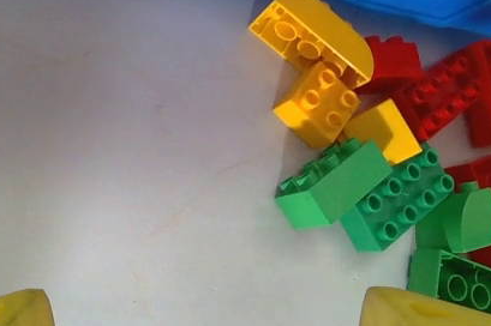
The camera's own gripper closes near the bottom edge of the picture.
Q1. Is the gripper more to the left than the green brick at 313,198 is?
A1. Yes

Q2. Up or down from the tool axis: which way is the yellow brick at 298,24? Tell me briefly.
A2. You'd move up.

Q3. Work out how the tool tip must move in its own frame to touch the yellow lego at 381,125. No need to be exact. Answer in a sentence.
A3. Move 9 cm to the right, 3 cm down and 15 cm forward.

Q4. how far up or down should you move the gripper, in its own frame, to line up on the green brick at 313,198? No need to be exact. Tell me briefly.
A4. Move 4 cm down.

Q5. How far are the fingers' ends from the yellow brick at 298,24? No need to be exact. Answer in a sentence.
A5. The straight-line distance between the gripper tips and the yellow brick at 298,24 is 18 cm.

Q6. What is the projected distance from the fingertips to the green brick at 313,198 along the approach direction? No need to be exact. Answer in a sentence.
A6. The remaining forward travel before the fingers are even with the green brick at 313,198 is 11 cm.

